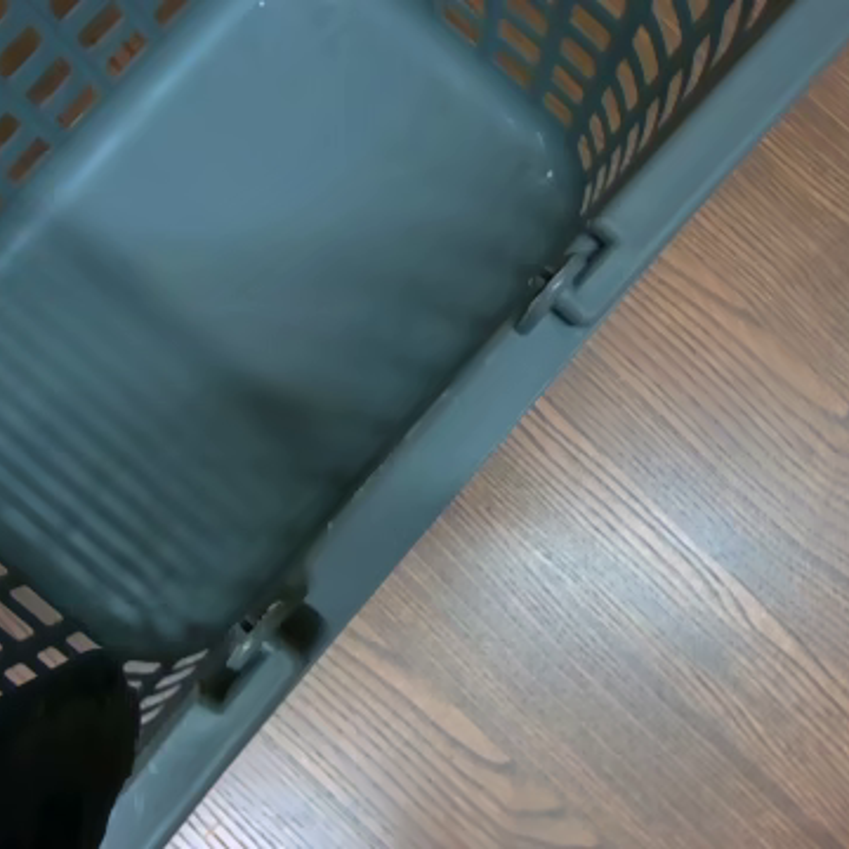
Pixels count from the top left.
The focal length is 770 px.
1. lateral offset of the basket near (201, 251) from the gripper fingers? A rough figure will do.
left 0.18 m
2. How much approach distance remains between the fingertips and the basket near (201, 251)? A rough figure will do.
about 0.36 m
